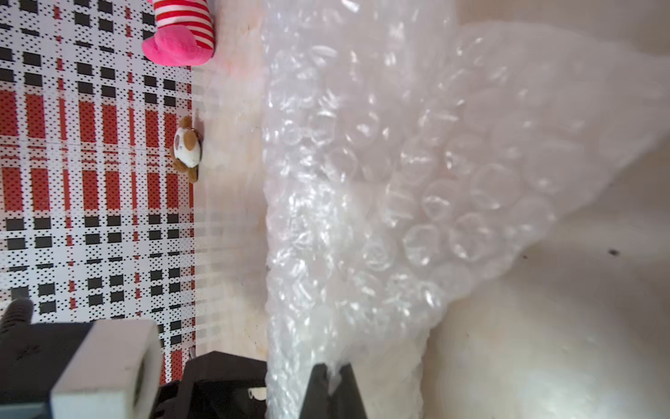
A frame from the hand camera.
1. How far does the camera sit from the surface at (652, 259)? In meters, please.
0.084
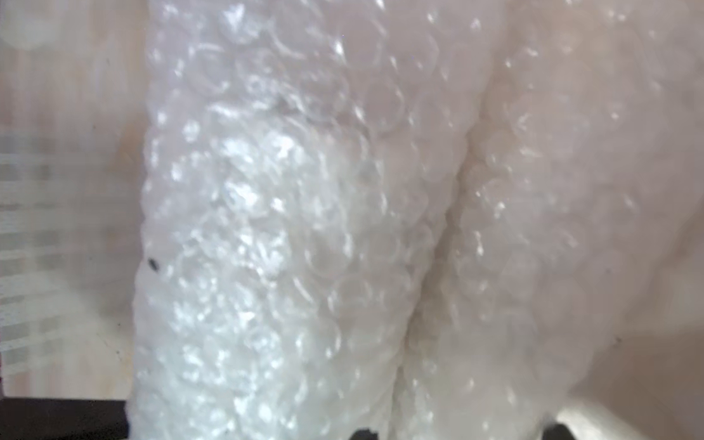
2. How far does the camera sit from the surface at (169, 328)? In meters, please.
0.116
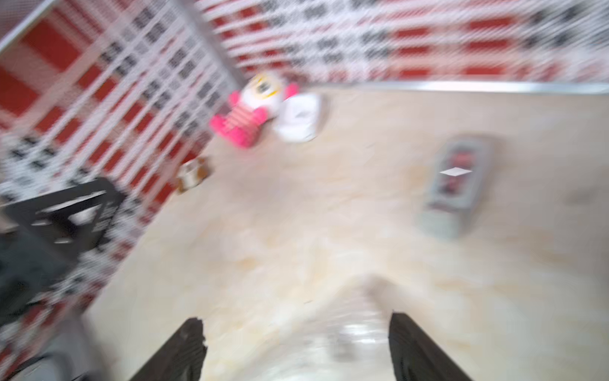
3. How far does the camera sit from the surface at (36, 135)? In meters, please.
0.487
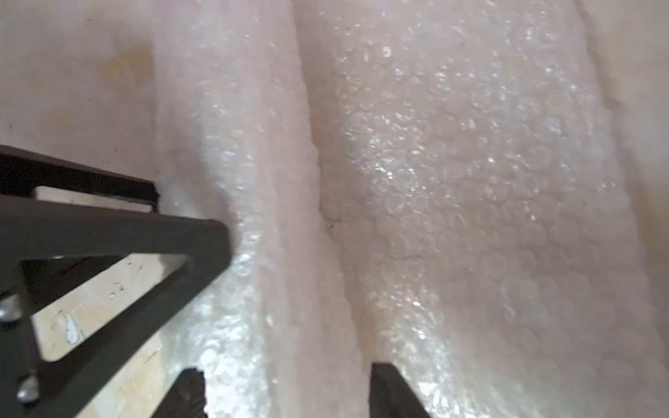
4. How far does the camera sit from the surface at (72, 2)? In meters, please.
0.247
